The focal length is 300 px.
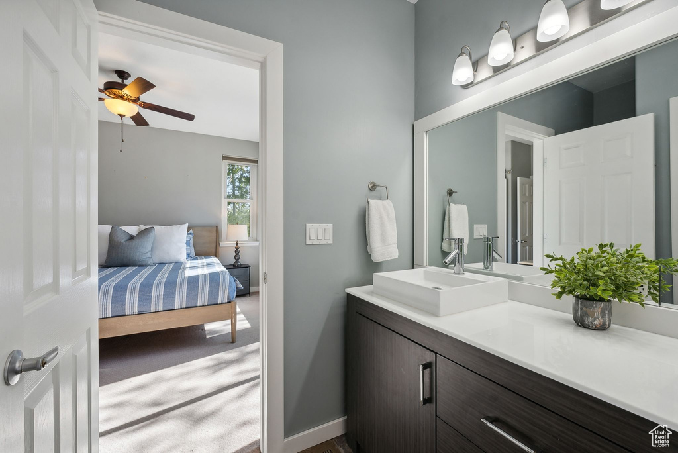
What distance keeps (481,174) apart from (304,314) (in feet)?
3.84

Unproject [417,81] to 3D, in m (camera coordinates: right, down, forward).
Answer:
(0.49, -0.91, 1.90)

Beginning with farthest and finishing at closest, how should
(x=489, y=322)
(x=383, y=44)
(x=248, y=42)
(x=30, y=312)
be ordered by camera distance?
(x=383, y=44) > (x=248, y=42) > (x=489, y=322) > (x=30, y=312)

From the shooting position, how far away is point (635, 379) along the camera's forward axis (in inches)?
26.5

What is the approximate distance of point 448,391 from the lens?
993 millimetres

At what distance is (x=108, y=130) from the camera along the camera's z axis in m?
4.13

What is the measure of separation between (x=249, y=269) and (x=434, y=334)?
13.1ft

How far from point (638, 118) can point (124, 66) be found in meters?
3.48

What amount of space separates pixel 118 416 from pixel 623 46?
3005 millimetres

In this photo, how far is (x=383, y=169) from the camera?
1815mm

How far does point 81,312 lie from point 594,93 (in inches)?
76.6

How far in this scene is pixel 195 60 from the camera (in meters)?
2.57

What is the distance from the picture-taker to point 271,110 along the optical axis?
1.47 m

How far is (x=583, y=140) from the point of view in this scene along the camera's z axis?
114 cm

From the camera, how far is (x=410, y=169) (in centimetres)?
193

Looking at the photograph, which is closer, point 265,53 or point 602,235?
point 602,235

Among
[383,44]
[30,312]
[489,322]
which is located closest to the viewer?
[30,312]

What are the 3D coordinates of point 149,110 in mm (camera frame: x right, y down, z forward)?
(-2343, -1432, 3771)

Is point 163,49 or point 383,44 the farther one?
point 163,49

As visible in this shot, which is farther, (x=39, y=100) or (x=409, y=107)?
(x=409, y=107)

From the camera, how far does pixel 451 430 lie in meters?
0.98

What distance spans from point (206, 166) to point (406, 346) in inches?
176

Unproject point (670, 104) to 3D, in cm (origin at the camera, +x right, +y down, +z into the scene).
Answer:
(102, -38, 94)
